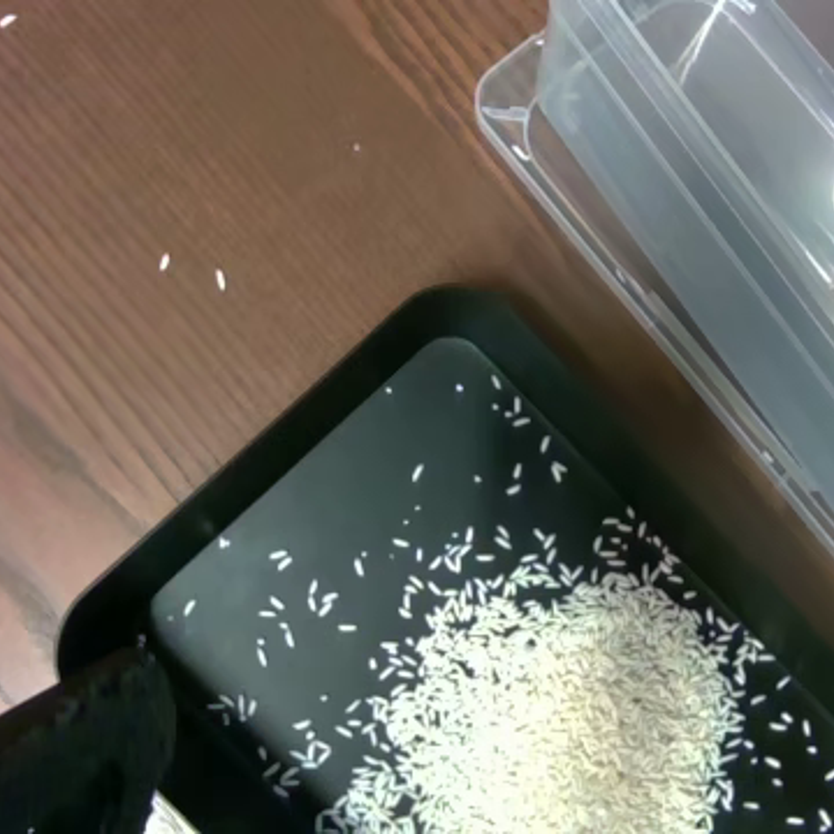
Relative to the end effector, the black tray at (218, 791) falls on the left.
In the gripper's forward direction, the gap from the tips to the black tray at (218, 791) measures eleven centimetres.
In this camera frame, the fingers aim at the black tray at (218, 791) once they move down.
